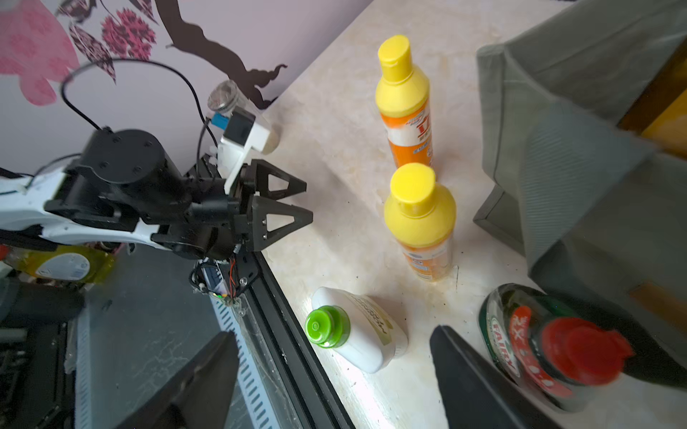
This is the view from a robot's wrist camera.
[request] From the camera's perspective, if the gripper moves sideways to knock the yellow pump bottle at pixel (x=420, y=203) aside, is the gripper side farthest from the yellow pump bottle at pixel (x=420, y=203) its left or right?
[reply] Left.
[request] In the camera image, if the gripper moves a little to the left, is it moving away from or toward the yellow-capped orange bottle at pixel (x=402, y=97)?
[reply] Away from.
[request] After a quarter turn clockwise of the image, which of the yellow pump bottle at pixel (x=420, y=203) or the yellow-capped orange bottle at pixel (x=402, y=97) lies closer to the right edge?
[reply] The yellow-capped orange bottle.
